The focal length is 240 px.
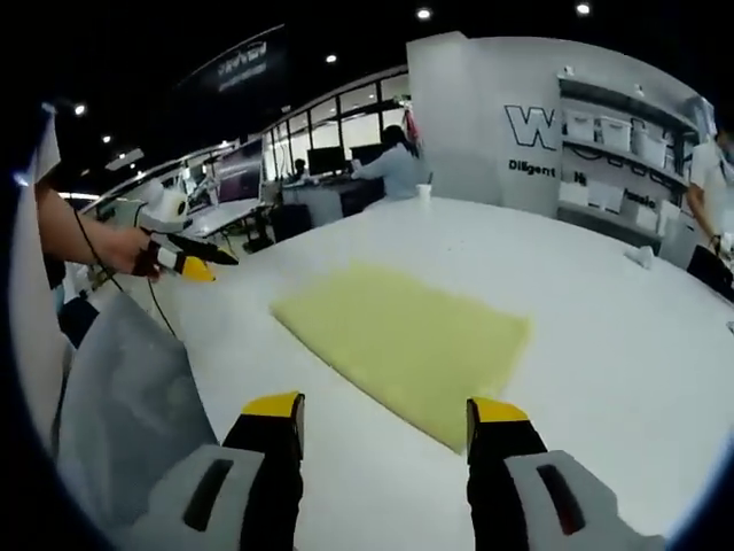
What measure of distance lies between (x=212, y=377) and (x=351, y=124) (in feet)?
15.056

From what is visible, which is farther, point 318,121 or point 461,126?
point 318,121

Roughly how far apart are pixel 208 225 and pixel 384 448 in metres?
0.803

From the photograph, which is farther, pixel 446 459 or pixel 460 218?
pixel 460 218

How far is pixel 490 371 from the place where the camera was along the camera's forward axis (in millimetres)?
254

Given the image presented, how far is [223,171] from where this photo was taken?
77.7 cm

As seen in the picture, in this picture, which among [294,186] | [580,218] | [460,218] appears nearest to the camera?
[460,218]

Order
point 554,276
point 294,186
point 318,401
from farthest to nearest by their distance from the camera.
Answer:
1. point 294,186
2. point 554,276
3. point 318,401

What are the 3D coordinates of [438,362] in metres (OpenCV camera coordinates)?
(0.068, 0.089, 0.278)

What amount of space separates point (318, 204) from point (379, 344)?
243.2 centimetres

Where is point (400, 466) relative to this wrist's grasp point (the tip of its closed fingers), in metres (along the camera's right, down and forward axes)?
(0.006, 0.102, 0.045)

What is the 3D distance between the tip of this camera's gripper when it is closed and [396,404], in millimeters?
124

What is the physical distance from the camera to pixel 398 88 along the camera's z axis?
278.5cm

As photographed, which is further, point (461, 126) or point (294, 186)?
point (294, 186)

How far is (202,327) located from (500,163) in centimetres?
277.7

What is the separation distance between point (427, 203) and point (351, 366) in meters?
0.925

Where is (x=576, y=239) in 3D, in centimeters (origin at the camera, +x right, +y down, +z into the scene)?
(65.9, -16.7, 61.8)

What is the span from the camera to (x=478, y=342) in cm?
29.6

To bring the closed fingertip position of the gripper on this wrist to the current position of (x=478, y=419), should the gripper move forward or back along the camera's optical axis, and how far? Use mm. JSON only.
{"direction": "back", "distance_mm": 48}

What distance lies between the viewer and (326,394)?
0.817 feet

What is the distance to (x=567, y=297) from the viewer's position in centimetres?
35.7

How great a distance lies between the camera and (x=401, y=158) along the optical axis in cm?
198.5

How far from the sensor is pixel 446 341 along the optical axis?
305mm

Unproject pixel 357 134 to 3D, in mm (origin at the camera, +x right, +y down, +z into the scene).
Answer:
(-435, -2730, 3688)

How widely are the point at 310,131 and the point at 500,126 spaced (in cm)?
403.7

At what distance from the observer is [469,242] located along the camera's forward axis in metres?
0.599

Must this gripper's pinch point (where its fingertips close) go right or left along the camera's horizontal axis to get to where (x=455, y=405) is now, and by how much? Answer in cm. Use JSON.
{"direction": "right", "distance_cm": 6.5}
